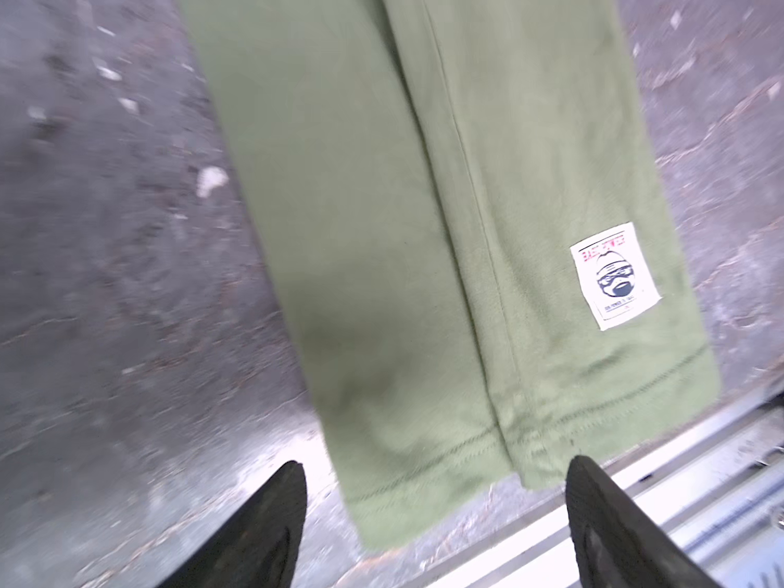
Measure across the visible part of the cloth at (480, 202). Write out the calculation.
Real size ≈ 20.7 cm
Opposite edges: (270, 272), (649, 146)
Apparent size = √((649 − 270)² + (272 − 146)²) = 399 px
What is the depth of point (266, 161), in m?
0.15
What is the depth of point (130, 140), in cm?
14.2
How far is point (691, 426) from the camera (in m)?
0.21
